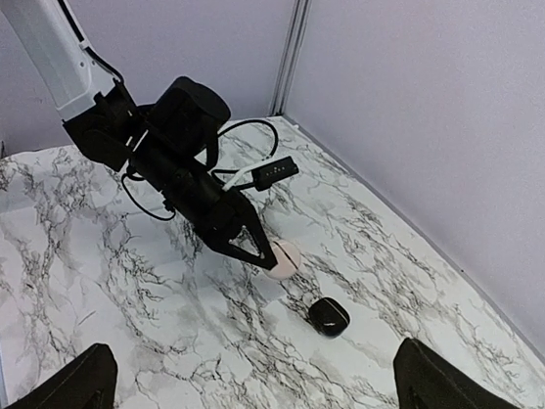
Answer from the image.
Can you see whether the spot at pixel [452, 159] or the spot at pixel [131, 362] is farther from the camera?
The spot at pixel [452, 159].
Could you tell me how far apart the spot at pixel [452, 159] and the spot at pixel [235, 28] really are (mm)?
About 568 mm.
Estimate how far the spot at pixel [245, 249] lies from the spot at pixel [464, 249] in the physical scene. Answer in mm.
About 441 mm.
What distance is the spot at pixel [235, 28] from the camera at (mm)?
About 733 mm.
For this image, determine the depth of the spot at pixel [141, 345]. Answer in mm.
About 345 mm.
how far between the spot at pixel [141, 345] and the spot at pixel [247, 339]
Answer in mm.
About 126 mm.
